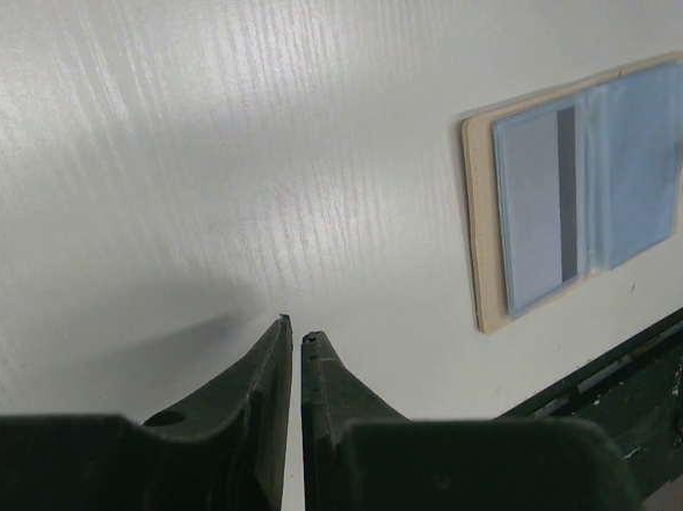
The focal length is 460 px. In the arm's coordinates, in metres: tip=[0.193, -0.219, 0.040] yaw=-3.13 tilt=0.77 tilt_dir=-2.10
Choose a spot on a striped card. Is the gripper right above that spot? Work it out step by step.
Striped card: pixel (538, 209)
Going straight down, the gripper lands at: (266, 317)
Gap right in the image ≈ 0.132 m
Gap up in the image ≈ 0.037 m
Image right, in the arm's axes = (cos(yaw), sin(yaw)) = (cos(-3.13), sin(-3.13)) = (-1.000, -0.012)
Image up, in the arm's axes = (-sin(yaw), cos(yaw)) = (0.012, -1.000)
Move = gap right × image right + gap up × image up = 0.132 × (-1.000, -0.012) + 0.037 × (0.012, -1.000) = (-0.132, -0.039) m
New position = tip + move = (0.193, -0.219) + (-0.132, -0.039) = (0.061, -0.258) m
Length of the move = √((-0.132)² + (-0.039)²) = 0.138 m
Lined up (within 0.02 m)? 0.138 ≥ 0.02, so no
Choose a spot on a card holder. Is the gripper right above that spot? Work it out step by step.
Card holder: pixel (637, 151)
Going straight down, the gripper lands at: (266, 317)
Gap right in the image ≈ 0.205 m
Gap up in the image ≈ 0.066 m
Image right, in the arm's axes = (cos(yaw), sin(yaw)) = (cos(-3.13), sin(-3.13)) = (-1.000, -0.012)
Image up, in the arm's axes = (-sin(yaw), cos(yaw)) = (0.012, -1.000)
Move = gap right × image right + gap up × image up = 0.205 × (-1.000, -0.012) + 0.066 × (0.012, -1.000) = (-0.204, -0.068) m
New position = tip + move = (0.193, -0.219) + (-0.204, -0.068) = (-0.011, -0.287) m
Length of the move = √((-0.204)² + (-0.068)²) = 0.215 m
Lined up (within 0.02 m)? 0.215 ≥ 0.02, so no
